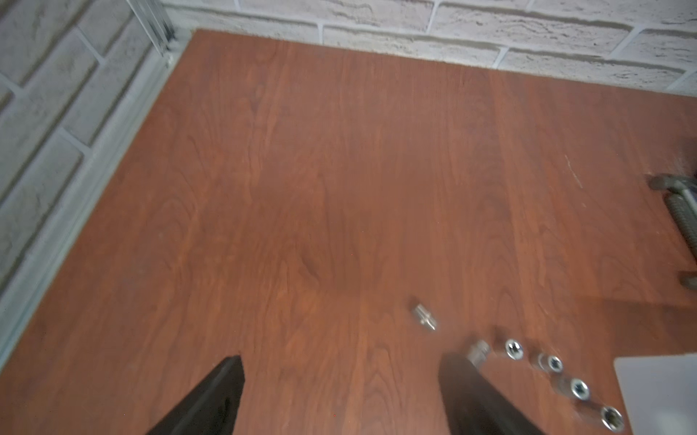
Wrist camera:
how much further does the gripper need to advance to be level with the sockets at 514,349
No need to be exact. 10 centimeters in the pointing direction.
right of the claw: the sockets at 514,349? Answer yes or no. yes
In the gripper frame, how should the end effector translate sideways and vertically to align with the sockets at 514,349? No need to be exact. Go 17 centimeters to the right and 12 centimeters down.
